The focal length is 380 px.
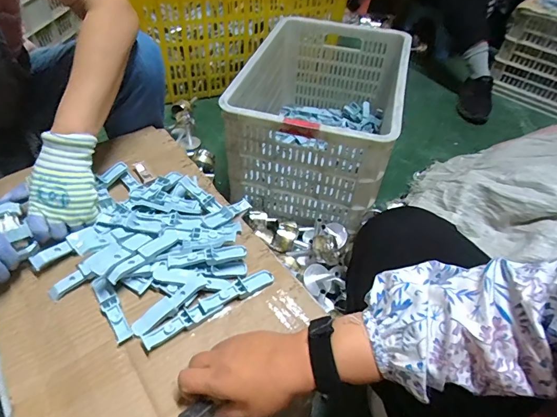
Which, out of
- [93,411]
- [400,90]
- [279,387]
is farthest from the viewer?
[400,90]

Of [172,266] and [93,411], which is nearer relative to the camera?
[93,411]

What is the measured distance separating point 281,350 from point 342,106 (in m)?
1.05

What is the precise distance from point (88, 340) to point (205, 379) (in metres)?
0.16

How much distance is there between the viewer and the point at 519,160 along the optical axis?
820mm

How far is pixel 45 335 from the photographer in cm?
43.2

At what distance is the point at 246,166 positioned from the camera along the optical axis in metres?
0.86

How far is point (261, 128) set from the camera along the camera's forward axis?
0.77 meters

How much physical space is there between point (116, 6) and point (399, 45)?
0.79 meters

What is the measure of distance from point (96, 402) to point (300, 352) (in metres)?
0.22

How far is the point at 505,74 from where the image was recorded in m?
1.40

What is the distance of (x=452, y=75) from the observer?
1.49 metres

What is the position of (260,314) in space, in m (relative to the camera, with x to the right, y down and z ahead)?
(-0.023, 0.131, 0.469)

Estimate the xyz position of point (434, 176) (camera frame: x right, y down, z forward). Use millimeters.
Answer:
(373, -77, 930)

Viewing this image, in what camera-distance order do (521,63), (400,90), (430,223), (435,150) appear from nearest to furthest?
(430,223) < (400,90) < (435,150) < (521,63)

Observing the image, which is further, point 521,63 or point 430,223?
point 521,63

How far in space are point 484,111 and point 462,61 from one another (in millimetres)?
205

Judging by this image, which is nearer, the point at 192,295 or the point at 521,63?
the point at 192,295

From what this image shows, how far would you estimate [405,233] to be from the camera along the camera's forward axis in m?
0.43

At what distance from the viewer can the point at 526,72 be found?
1.35m

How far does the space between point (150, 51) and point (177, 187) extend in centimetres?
23.6

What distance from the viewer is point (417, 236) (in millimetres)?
431

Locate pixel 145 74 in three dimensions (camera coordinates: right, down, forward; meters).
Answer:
(-0.217, -0.218, 0.619)
